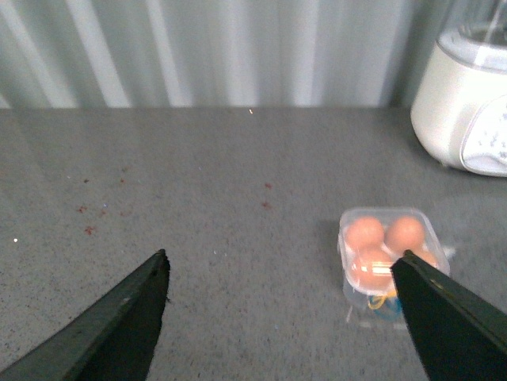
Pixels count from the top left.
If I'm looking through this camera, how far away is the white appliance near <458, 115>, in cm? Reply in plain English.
From the viewpoint of this photo, the white appliance near <458, 115> is 45.1cm away.
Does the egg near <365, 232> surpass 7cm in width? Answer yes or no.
No.
